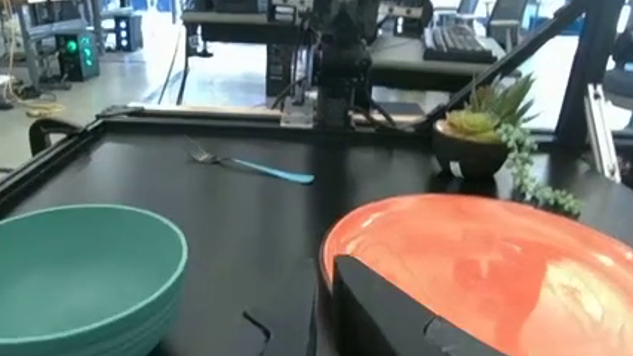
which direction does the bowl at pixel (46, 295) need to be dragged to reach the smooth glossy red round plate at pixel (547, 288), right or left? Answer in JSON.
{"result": "right"}

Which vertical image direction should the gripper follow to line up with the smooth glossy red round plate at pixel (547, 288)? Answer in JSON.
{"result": "down"}

